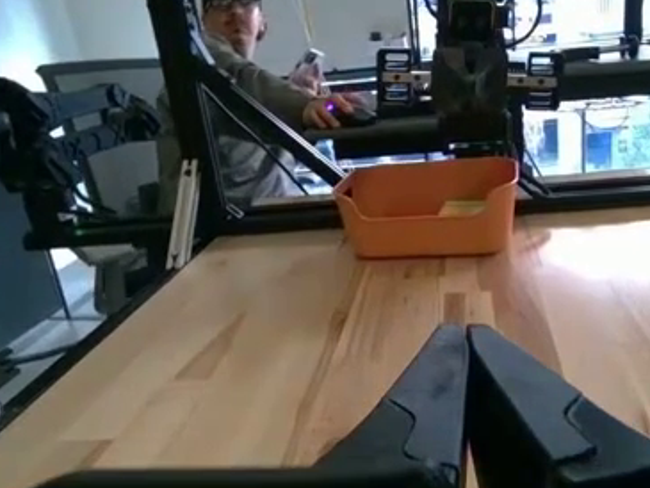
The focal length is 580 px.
### what is distance of the surface at column 378, row 0 to the camera
In cm, please. Answer in JSON.
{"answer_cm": 305.2}

### I want to know how far the surface at column 485, row 141 is from the camera. In cm, please. Answer in JSON.
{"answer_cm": 71.8}

### Looking at this photo, what's the depth of the surface at column 285, row 449? In cm, please. Answer in JSON.
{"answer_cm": 37.4}

### Does the surface at column 191, row 243 appear closer to the camera than the surface at column 9, row 431 in this picture? Answer in JSON.
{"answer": false}

### Is the surface at column 611, row 330 out past 20 cm from the camera? Answer in JSON.
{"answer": true}

### Range to the surface at column 353, row 398? In cm, please. Answer in JSON.
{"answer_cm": 41.4}

